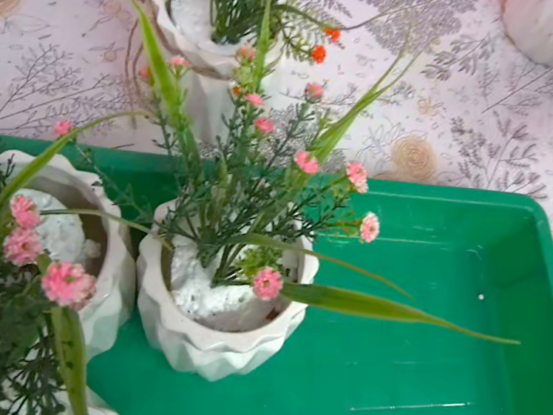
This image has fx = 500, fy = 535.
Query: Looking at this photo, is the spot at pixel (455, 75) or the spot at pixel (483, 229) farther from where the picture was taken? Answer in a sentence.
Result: Of the two, the spot at pixel (455, 75) and the spot at pixel (483, 229), the farther is the spot at pixel (455, 75).
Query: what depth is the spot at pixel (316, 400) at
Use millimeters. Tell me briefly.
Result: The depth of the spot at pixel (316, 400) is 302 mm.
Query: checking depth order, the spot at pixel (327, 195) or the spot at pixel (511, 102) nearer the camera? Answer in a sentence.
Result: Of the spot at pixel (327, 195) and the spot at pixel (511, 102), the one in front from the camera's view is the spot at pixel (327, 195).
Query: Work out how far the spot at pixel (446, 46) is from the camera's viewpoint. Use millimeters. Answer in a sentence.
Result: The camera is separated from the spot at pixel (446, 46) by 437 mm.
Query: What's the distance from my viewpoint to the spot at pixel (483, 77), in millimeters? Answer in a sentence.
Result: The spot at pixel (483, 77) lies at roughly 433 mm from the camera.
